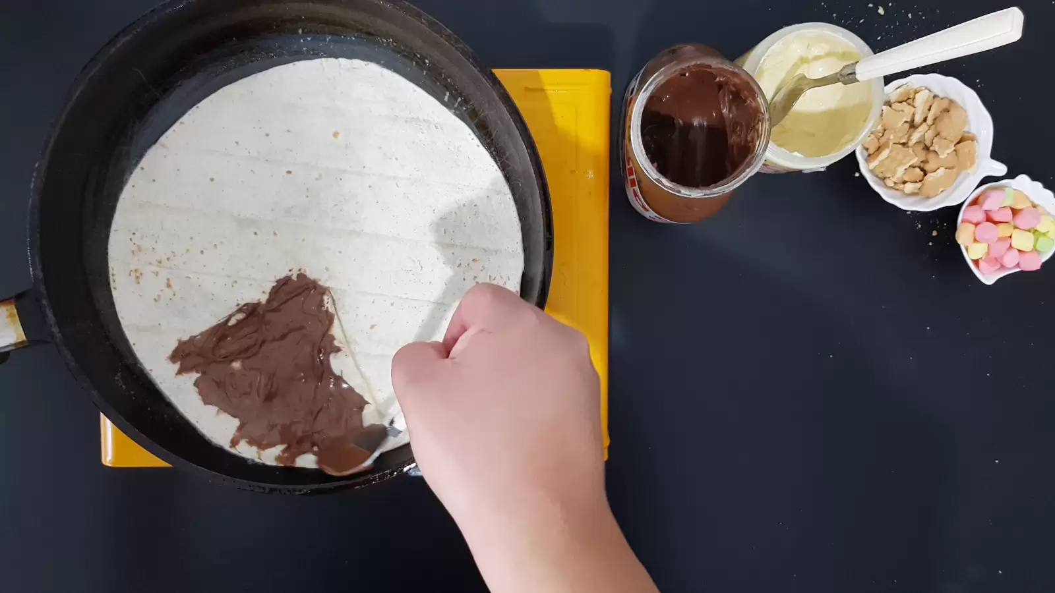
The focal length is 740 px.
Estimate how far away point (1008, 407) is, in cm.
43.9
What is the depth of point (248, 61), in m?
0.386
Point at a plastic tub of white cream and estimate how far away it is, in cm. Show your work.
Location: (817, 107)
Edge pixels: (805, 24), (824, 167)
Size in the image = sqrt((824 - 805)**2 + (167 - 24)**2) = 144 px
Actual size ~ 7.6 cm
Depth = focal length * actual size / size in the image = 740 * 7.6 / 144 = 39.1 cm
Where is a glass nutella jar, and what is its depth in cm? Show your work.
Location: (690, 133)
Edge pixels: (664, 222), (713, 51)
Size in the image = sqrt((713 - 664)**2 + (222 - 51)**2) = 178 px
Actual size ~ 8.9 cm
Depth = focal length * actual size / size in the image = 740 * 8.9 / 178 = 37.0 cm
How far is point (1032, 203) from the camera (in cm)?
41.7
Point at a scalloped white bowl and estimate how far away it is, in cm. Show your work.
Location: (973, 126)
Edge pixels: (914, 209), (970, 89)
Size in the image = sqrt((970 - 914)**2 + (209 - 89)**2) = 132 px
Actual size ~ 7.4 cm
Depth = focal length * actual size / size in the image = 740 * 7.4 / 132 = 41.5 cm
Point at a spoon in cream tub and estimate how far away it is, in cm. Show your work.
Location: (908, 56)
Edge pixels: (769, 103), (1023, 18)
Size in the image = sqrt((1023 - 769)**2 + (103 - 18)**2) = 268 px
Actual size ~ 11.2 cm
Depth = focal length * actual size / size in the image = 740 * 11.2 / 268 = 30.9 cm
